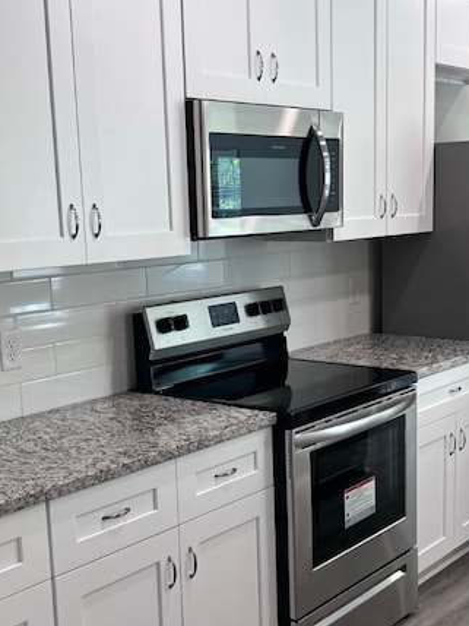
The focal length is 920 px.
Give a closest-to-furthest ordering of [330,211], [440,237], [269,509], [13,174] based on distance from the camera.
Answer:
[13,174] < [269,509] < [330,211] < [440,237]

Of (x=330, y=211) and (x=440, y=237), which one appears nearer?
(x=330, y=211)

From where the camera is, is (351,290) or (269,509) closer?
(269,509)

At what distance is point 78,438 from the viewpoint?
7.99 ft

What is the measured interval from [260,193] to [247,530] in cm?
104

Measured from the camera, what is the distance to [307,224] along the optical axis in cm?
311

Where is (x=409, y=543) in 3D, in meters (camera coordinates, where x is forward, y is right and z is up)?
(3.27, 0.63, -0.83)

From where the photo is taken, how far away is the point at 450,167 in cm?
388

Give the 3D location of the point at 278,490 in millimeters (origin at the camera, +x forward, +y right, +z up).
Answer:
(2713, 130, -528)

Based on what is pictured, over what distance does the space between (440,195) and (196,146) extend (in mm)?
1568

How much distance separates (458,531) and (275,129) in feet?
5.95

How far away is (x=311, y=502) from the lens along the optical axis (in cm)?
277

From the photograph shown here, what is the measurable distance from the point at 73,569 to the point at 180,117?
1288 millimetres

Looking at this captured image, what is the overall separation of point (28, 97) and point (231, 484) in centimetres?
115

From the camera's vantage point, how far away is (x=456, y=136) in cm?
477

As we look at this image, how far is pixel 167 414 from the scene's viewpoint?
267cm

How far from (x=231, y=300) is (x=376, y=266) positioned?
3.66 ft

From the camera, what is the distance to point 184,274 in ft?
10.4

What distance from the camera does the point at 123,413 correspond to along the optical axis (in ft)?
8.87

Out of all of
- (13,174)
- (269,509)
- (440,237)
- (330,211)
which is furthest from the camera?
(440,237)

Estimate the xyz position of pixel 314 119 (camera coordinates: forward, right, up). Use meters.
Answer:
(3.11, 0.27, 0.64)

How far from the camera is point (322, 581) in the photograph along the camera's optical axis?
2824 millimetres
